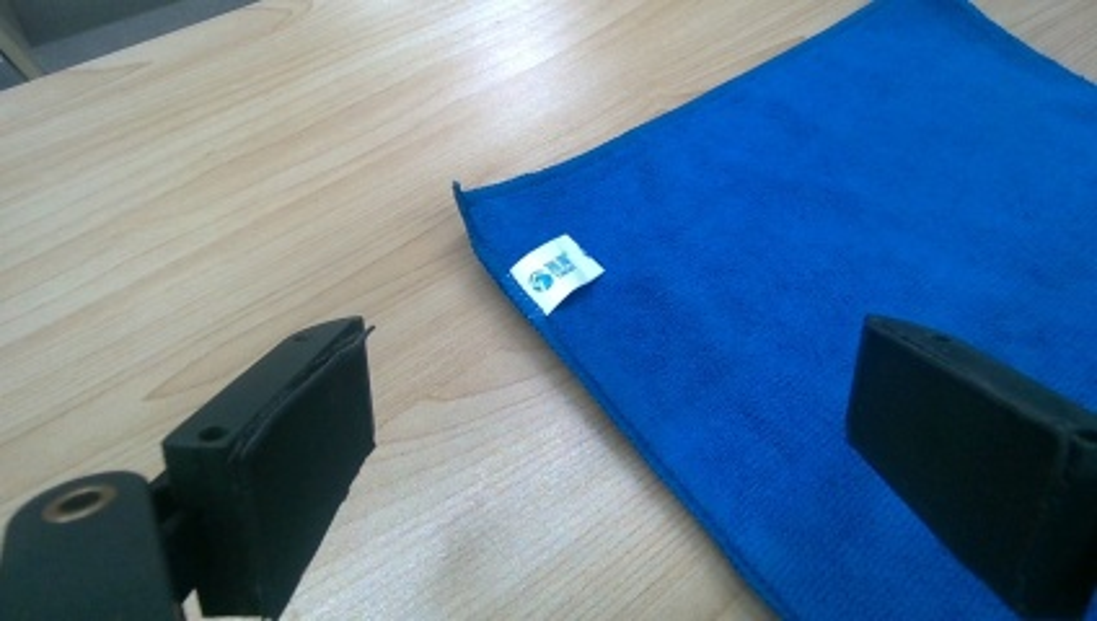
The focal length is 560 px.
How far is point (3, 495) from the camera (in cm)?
16.3
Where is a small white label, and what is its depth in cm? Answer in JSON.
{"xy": [554, 270], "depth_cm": 19.6}
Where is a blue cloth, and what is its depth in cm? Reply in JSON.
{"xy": [870, 182], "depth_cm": 23.4}
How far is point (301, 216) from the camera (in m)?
0.218
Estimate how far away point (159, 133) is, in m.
0.237
